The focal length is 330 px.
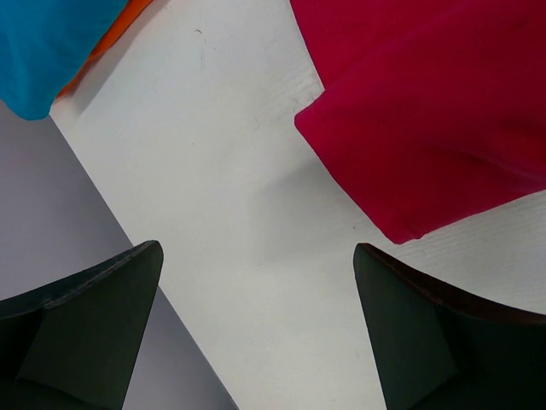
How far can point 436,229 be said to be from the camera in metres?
0.17

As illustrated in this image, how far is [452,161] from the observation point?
5.69 inches

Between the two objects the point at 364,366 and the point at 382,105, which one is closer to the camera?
the point at 382,105

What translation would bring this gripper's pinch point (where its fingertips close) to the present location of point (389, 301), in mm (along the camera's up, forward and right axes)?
(-12, -43, 44)

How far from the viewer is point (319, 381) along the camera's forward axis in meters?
0.28

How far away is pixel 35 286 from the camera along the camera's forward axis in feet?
1.02

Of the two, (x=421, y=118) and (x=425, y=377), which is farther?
(x=421, y=118)

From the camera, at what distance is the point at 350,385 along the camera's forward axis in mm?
260

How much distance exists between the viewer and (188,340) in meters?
0.37

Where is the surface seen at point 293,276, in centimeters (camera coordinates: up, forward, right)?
(-4.8, 24.3, 1.8)

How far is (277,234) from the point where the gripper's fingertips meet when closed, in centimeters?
8.7

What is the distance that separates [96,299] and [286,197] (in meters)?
0.14

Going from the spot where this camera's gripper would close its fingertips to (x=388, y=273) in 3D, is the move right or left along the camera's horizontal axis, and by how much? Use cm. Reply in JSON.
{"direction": "right", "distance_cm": 4.4}

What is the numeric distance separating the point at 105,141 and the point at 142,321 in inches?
8.39

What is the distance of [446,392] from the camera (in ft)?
0.24

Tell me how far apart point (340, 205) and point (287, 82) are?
0.08m

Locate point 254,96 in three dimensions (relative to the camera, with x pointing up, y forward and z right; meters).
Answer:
(0.069, 0.202, -0.009)

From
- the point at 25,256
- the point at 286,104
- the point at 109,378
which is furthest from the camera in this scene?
the point at 25,256

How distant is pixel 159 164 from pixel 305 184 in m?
0.13

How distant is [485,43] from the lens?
124 millimetres

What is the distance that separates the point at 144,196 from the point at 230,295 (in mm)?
115

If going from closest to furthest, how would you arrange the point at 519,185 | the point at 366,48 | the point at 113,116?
the point at 519,185, the point at 366,48, the point at 113,116

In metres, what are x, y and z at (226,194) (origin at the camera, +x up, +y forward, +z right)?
(0.012, 0.245, -0.032)

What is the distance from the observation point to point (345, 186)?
6.65 inches

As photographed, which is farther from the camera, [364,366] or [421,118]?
[364,366]

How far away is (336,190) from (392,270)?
100 millimetres

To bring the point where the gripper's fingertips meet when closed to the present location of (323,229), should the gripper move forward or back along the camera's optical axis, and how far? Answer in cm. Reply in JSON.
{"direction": "forward", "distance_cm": 6.5}
